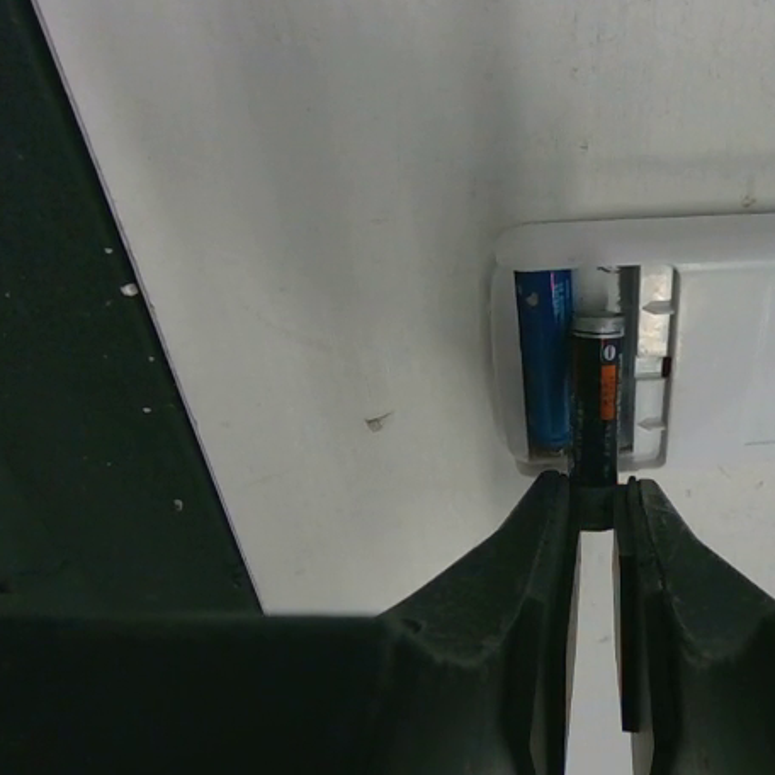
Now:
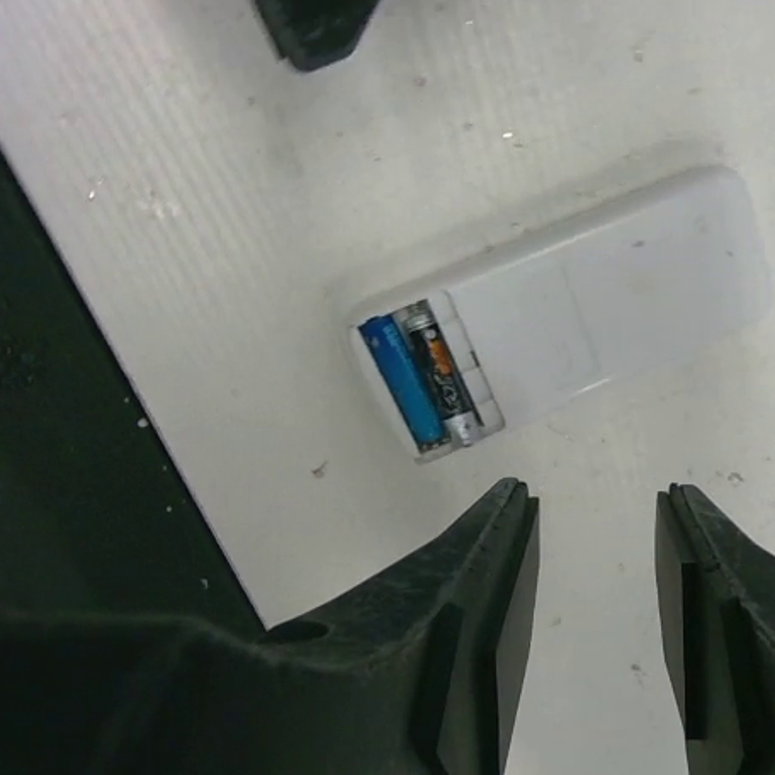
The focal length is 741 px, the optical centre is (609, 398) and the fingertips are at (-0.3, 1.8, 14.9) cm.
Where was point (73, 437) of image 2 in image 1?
[13, 280]
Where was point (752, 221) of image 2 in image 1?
out of view
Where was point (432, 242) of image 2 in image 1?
[672, 165]
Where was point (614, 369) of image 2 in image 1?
out of view
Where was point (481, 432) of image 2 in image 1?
[628, 460]
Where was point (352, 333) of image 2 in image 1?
[501, 272]
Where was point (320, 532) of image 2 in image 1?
[353, 490]
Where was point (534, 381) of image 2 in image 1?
[731, 423]
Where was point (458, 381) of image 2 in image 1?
[628, 391]
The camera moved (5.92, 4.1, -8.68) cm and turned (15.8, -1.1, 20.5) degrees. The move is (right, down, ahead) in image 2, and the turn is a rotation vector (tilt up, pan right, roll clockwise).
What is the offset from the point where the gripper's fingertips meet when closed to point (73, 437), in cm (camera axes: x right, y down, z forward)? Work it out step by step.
Match in image 1: (13, 280)
Lens distortion: small
Corrected for the turn = (13, 280) rotated by (-15.8, 1.1, -20.5) degrees = (49, 700)
Disparity in y = 700 - 437 = 263 px
Pixels from centre = 700 - 398 = 302 px
Depth = (focal length * move down - pixels from centre * move ahead) / disparity = (741 * 4.1 - 302 * (-8.68)) / 263 = (3038.1 - (-2621.36)) / 263 = 5659.46 / 263 = 21.5 cm
Right of the camera: about -15.8 cm
Down from the camera: about 1.2 cm
From the fingertips = (right, down, depth) - fingertips = (-15.8, 1.2, 21.5) - (-0.3, 1.8, 14.9) = (-15.5, -0.6, 6.6) cm
Between the fingers? no
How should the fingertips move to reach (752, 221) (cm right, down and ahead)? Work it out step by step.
Match in image 1: out of view, so can't triangulate
Depth: about 23.5 cm
Right of the camera = (x - centre x) * depth / focal length = (752 - 609) * 23.5 / 741 = 4.5 cm
Down from the camera = (y - centre y) * depth / focal length = (221 - 398) * 23.5 / 741 = -5.6 cm
From the fingertips = (right, down, depth) - fingertips = (4.5, -5.6, 23.5) - (-0.3, 1.8, 14.9) = (4.8, -7.4, 8.6) cm
Between the fingers? no
